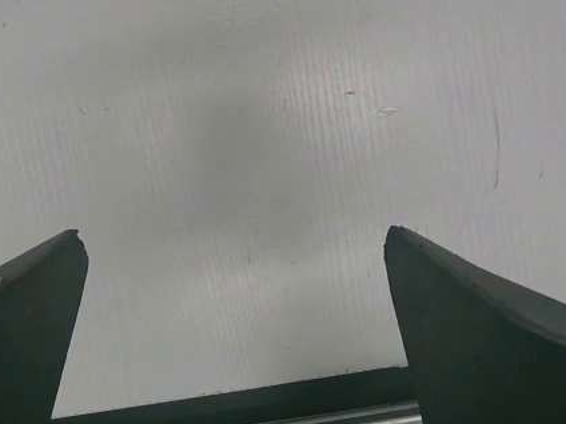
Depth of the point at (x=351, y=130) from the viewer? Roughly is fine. Approximately 13 inches.
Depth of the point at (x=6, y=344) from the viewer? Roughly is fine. Approximately 4 inches.
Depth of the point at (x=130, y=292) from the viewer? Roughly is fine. Approximately 13 inches.
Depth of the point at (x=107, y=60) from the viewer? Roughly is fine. Approximately 12 inches.
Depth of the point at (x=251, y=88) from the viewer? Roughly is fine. Approximately 12 inches.
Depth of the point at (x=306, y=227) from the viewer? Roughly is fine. Approximately 13 inches.
